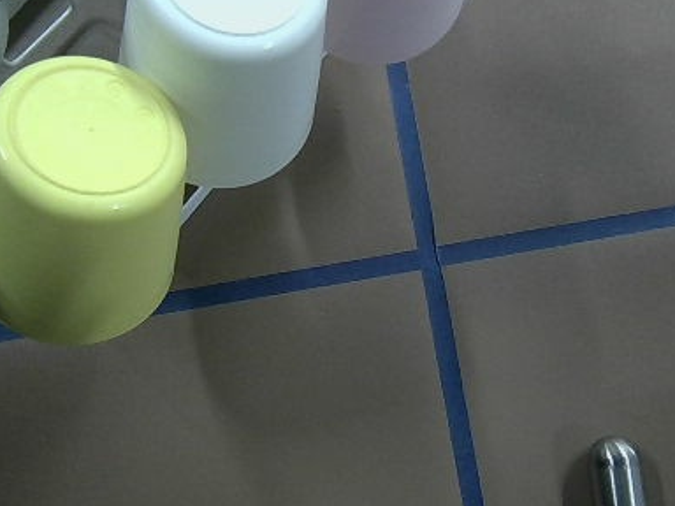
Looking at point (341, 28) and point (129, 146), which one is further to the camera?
point (341, 28)

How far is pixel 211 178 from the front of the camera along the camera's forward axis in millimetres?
299

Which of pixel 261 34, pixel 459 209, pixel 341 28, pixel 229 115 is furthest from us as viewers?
pixel 459 209

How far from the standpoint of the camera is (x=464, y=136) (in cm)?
39.3

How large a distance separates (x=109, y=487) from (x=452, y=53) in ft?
0.857

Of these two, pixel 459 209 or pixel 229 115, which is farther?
pixel 459 209

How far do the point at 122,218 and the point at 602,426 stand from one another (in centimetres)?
25.0

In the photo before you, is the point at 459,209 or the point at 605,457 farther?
the point at 459,209

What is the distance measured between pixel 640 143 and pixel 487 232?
0.283ft

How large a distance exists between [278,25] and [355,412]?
199mm

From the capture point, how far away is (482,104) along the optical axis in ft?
1.293

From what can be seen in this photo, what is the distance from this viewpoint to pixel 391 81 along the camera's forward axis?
0.396 m

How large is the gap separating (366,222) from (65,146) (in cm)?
17.7

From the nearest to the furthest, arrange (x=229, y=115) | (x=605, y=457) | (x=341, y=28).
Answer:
(x=229, y=115), (x=341, y=28), (x=605, y=457)

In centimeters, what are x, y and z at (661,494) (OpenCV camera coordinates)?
(15.3, 11.4, 37.5)

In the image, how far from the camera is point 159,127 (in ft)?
0.831

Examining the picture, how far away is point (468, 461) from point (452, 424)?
0.019 metres

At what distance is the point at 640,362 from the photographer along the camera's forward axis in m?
0.381

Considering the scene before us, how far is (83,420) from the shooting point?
1.257 ft

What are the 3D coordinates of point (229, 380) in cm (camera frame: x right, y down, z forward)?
(-5.1, 6.0, 38.4)

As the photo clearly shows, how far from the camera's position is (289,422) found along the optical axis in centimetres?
38.1

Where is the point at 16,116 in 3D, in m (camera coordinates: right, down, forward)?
(-0.091, -0.038, 0.238)

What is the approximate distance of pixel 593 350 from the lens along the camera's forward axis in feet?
1.252
